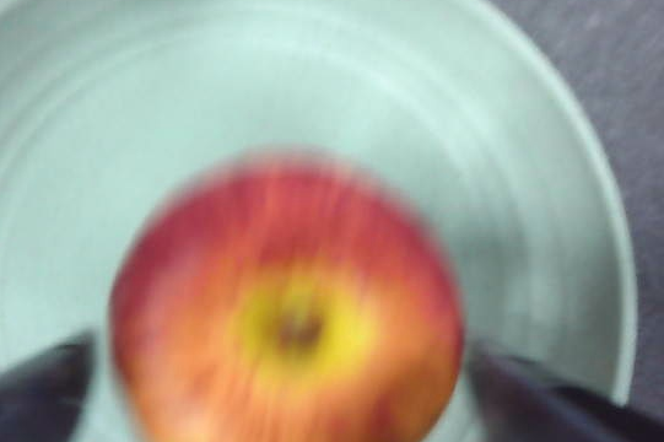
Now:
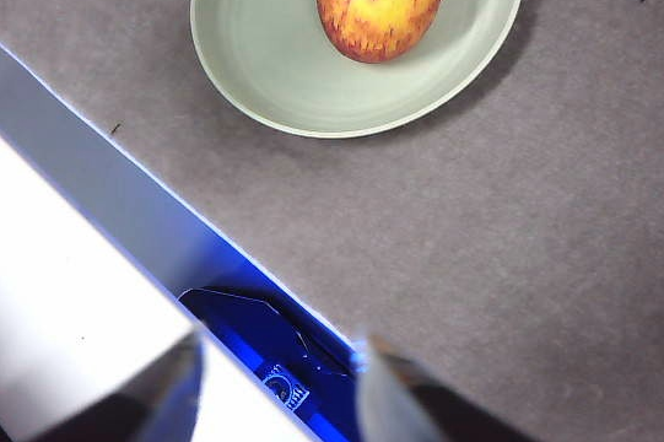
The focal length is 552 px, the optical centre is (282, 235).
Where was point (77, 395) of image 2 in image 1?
out of view
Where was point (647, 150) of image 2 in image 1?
out of view
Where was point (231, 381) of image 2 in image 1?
out of view
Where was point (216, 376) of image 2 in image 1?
out of view
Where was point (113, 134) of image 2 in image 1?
out of view
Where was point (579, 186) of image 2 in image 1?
out of view
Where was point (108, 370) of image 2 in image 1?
out of view
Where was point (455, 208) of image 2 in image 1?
out of view
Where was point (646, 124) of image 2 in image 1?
out of view
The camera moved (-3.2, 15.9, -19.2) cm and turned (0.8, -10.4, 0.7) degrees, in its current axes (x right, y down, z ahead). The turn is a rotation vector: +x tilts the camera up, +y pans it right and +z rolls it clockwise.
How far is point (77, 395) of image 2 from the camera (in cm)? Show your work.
Match in image 1: out of view, so can't triangulate
Depth by eye ≈ 34.0 cm
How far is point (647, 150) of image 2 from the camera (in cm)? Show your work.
Match in image 1: out of view, so can't triangulate
Depth by eye ≈ 29.5 cm
